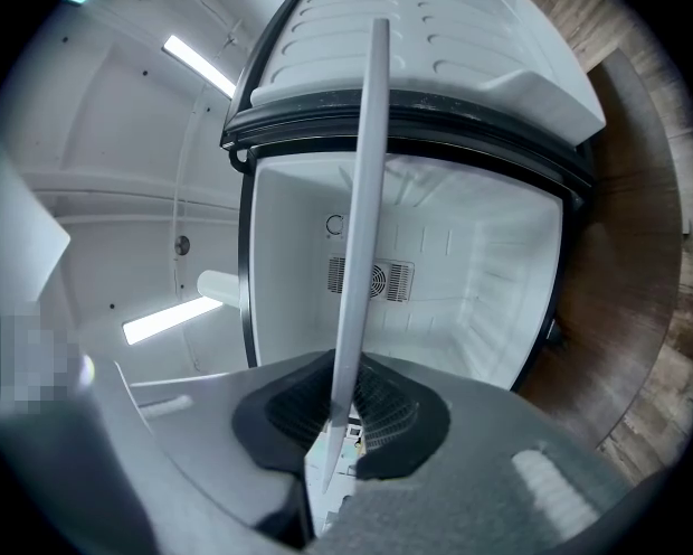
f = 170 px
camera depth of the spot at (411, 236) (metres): 0.344
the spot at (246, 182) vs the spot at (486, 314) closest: spot at (246, 182)
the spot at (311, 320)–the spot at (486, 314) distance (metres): 0.388
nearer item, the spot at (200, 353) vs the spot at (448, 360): spot at (448, 360)
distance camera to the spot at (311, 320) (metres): 0.413
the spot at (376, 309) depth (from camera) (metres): 0.395
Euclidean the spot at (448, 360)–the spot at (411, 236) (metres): 0.304
